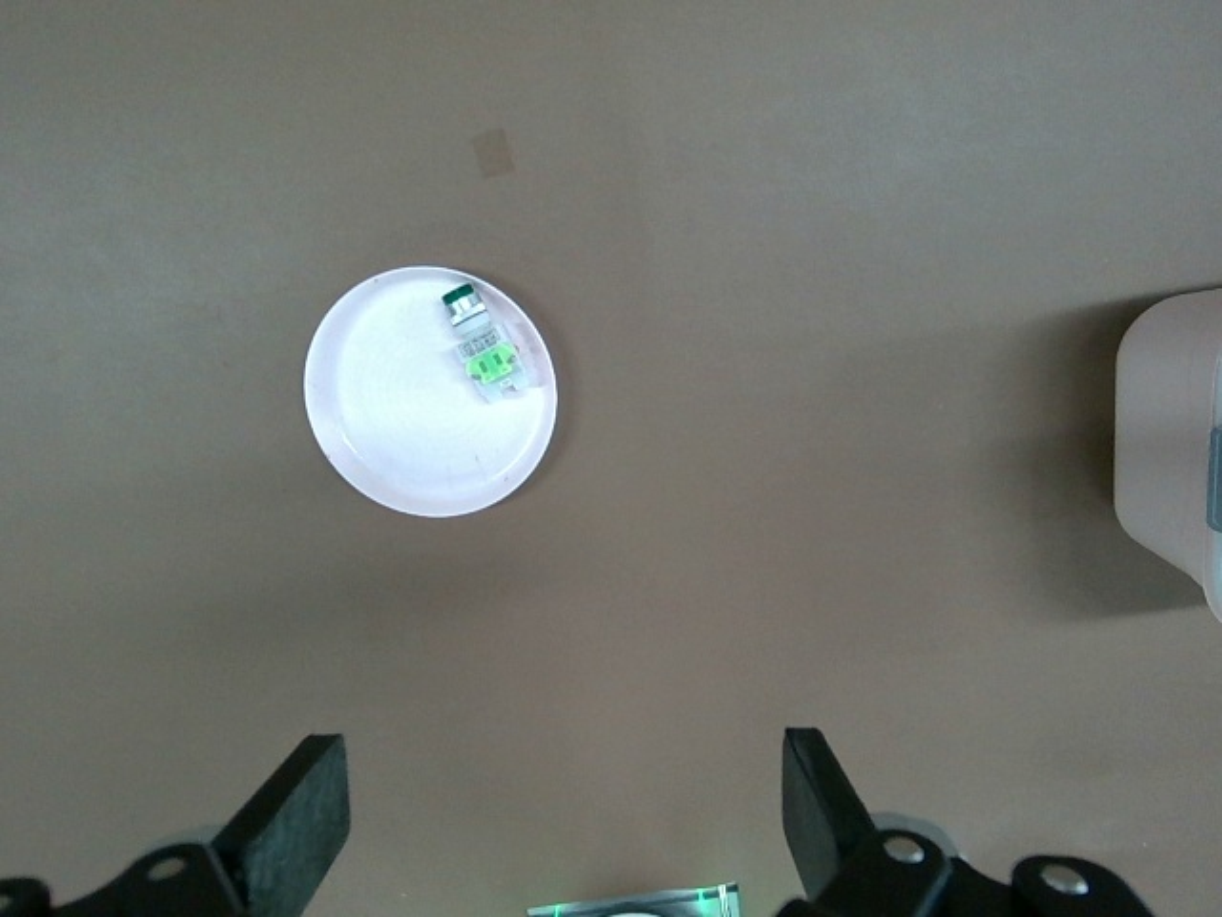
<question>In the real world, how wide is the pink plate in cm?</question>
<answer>Roughly 18.7 centimetres.</answer>
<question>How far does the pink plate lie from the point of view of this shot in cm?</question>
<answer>Roughly 55.9 centimetres.</answer>
